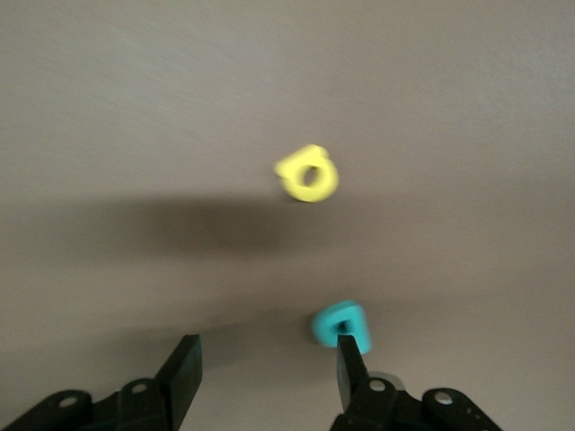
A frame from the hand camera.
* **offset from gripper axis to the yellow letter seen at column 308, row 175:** Right 2.0 cm / up 8.3 cm.
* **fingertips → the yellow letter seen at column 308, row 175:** 8.9 cm.
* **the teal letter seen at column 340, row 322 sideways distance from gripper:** Right 3.9 cm.
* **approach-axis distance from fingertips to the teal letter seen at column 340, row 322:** 3.4 cm.
